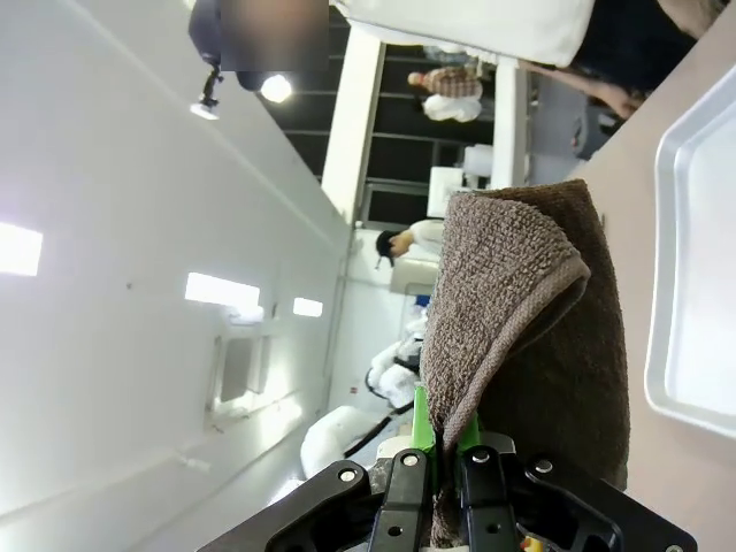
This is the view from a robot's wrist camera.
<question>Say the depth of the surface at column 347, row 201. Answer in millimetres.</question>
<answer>From where the picture was taken, the surface at column 347, row 201 is about 6275 mm away.</answer>
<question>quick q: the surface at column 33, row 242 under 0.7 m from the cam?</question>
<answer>No</answer>
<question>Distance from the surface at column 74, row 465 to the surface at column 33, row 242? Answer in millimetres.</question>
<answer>The actual distance between the surface at column 33, row 242 and the surface at column 74, row 465 is close to 1043 mm.</answer>
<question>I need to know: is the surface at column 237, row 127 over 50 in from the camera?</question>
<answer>Yes</answer>
